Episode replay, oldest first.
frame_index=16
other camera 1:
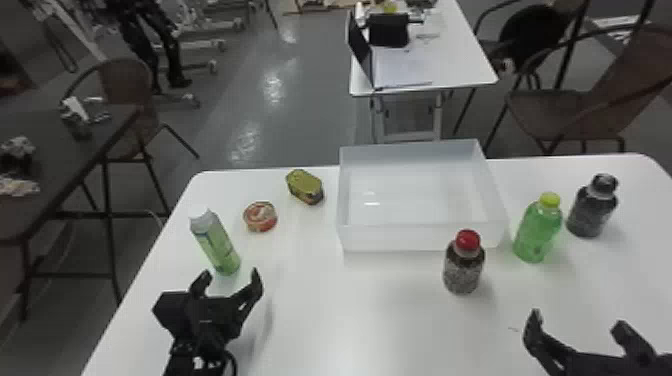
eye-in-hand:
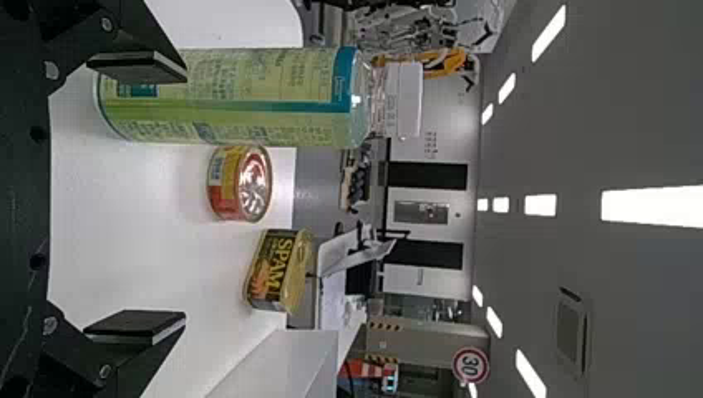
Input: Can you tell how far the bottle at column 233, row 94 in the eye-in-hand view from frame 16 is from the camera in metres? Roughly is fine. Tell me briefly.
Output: Maybe 0.2 m.
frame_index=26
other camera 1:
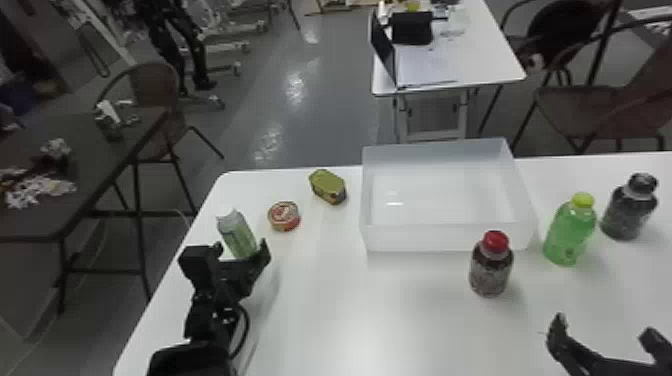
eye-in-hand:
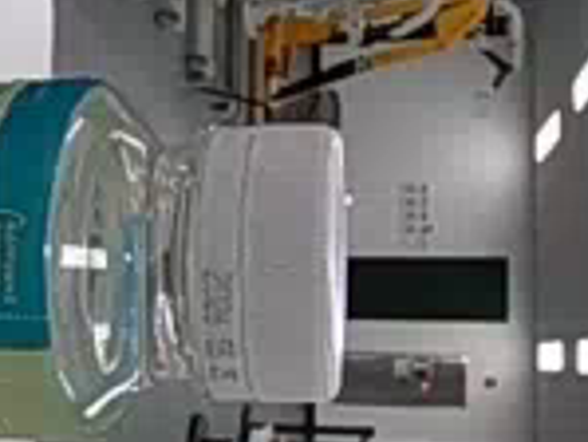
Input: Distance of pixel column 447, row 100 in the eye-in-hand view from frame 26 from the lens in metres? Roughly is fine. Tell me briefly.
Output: 9.4 m.
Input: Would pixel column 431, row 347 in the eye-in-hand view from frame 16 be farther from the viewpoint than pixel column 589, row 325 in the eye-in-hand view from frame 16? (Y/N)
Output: Y
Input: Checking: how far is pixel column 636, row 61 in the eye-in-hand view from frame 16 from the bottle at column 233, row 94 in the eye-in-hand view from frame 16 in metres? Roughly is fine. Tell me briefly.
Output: Best guess: 4.1 m.
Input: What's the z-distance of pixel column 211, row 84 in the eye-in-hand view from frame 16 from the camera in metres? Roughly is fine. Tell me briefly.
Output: About 0.2 m from the camera.
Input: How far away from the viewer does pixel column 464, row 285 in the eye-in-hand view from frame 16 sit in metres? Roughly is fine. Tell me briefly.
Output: Maybe 9.4 m.
